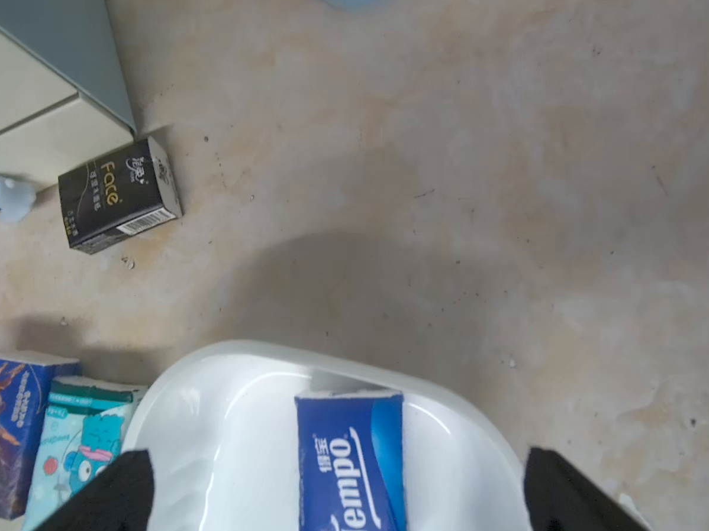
**Question:** distance left right from fingers to the white shallow plastic tray at pixel <216, 416>? Reply in plain English.
**Answer:** About 6 cm to the left, I think.

**Question:** How far is it from the fingertips to the dark blue plastic-wrapped tissue packet at pixel <350, 426>? Reply in plain English.
**Answer:** The gap is 9 cm.

**Question:** How far ahead of the fingertips, in the direction they point, is the white shallow plastic tray at pixel <216, 416>? Reply in plain English.
**Answer:** About 9 cm.

